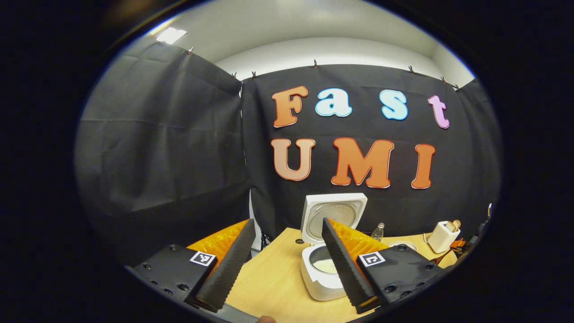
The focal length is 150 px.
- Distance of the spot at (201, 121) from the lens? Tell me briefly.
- The spot at (201, 121) is at a depth of 687 mm.
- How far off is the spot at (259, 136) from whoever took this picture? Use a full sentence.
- The estimated depth of the spot at (259, 136) from the camera is 1042 mm.
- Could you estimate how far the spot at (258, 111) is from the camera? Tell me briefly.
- The depth at the spot at (258, 111) is 1029 mm.
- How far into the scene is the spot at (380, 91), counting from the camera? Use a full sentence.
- Looking through the camera, the spot at (380, 91) is about 637 mm away.
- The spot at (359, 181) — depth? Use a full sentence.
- The camera sees the spot at (359, 181) at a depth of 731 mm.
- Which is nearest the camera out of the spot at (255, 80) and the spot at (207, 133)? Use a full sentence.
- Between the spot at (255, 80) and the spot at (207, 133), the one that comes first in depth is the spot at (207, 133).
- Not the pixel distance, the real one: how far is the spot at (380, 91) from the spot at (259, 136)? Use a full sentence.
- Measured in 3D, the distance from the spot at (380, 91) to the spot at (259, 136) is 920 mm.
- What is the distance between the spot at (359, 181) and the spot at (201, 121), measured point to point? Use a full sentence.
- Taking depth into account, the spot at (359, 181) and the spot at (201, 121) are 986 mm apart.
